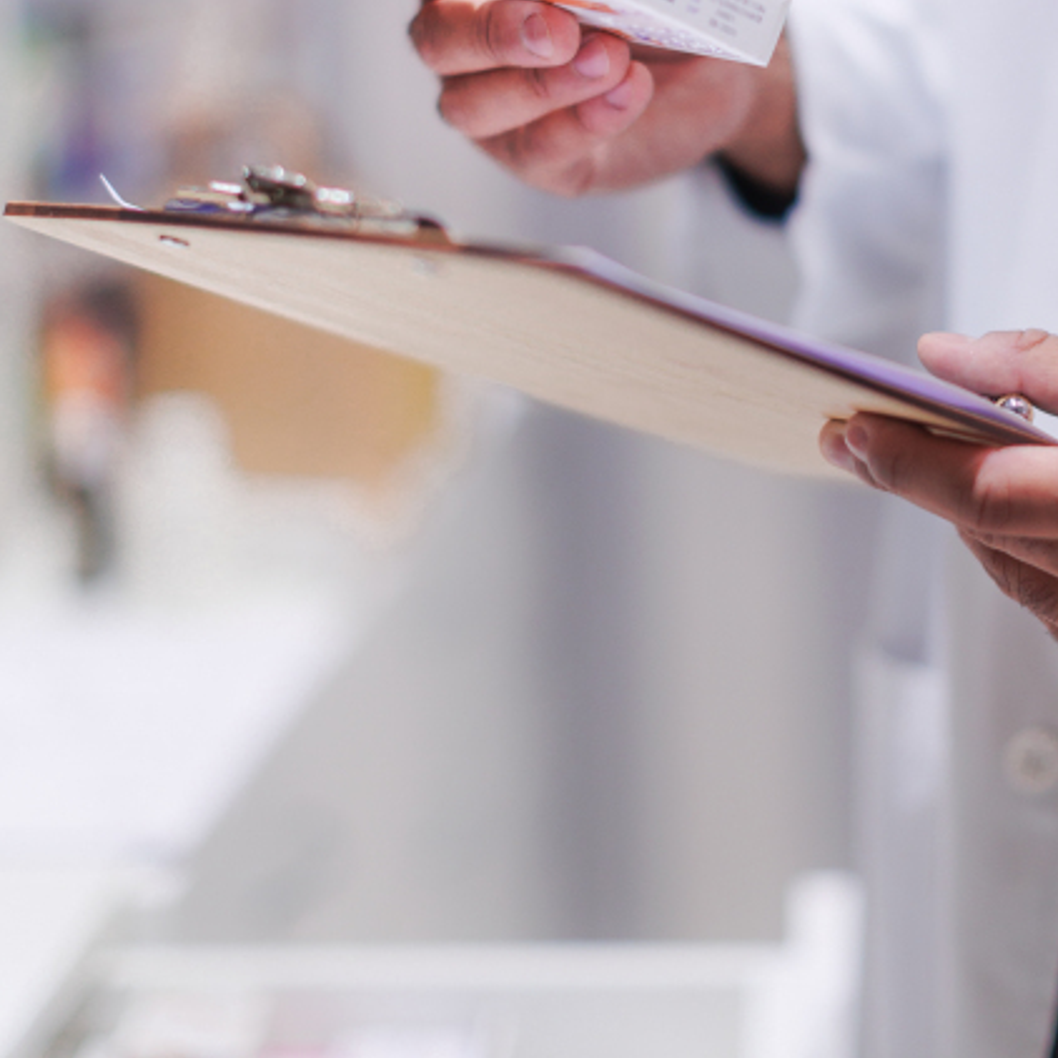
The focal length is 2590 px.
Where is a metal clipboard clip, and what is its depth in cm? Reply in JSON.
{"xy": [297, 204], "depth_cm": 76.3}
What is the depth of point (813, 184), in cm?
114.1
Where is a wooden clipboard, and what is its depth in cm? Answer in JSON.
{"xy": [540, 332], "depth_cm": 73.3}
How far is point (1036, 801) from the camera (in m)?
1.014
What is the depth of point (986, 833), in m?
1.027
